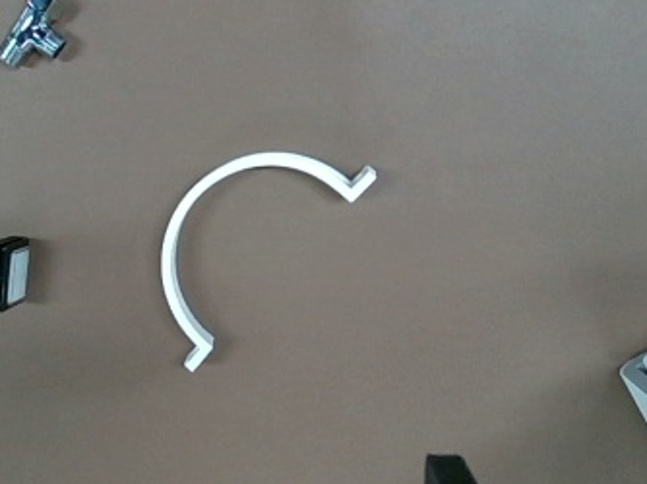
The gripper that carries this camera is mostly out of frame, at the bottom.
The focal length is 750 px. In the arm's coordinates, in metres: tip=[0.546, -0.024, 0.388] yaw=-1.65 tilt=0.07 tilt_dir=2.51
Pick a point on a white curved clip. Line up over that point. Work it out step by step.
White curved clip: pixel (262, 161)
Going straight down, the gripper lands at: (259, 196)
Error right in the picture ~ 0.002 m
Error up in the picture ~ 0.026 m
Picture right, in the arm's axes = (cos(yaw), sin(yaw)) = (cos(-1.65), sin(-1.65)) = (-0.079, -0.997)
Picture up, in the arm's axes = (-sin(yaw), cos(yaw)) = (0.997, -0.079)
Move = error right * picture right + error up * picture up = 0.002 * (-0.079, -0.997) + 0.026 * (0.997, -0.079) = (0.026, -0.004) m
Target = tip + move = (0.546, -0.024) + (0.026, -0.004) = (0.572, -0.028) m
Distance to move = sqrt(0.026**2 + (-0.004)**2) = 0.026 m
Lined up before moving (within 0.02 m)? 0.026 >= 0.02, so no
